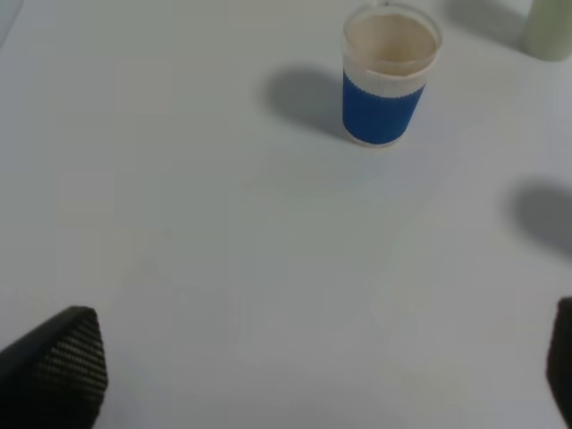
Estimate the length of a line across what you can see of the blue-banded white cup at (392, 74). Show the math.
Real size ≈ 5.5 cm
Endpoints: (344, 74), (427, 74)
Apparent size = 427 − 344 = 83 px
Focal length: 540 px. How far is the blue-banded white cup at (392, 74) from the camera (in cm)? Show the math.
Distance = focal length × real size / apparent size = 540 × 5.5 / 83 = 35.8 cm
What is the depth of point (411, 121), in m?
0.440
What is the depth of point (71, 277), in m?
0.349
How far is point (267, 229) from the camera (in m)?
0.377
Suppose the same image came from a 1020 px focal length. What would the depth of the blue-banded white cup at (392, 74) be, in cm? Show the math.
Distance = focal length × real size / apparent size = 1020 × 5.5 / 83 = 67.6 cm
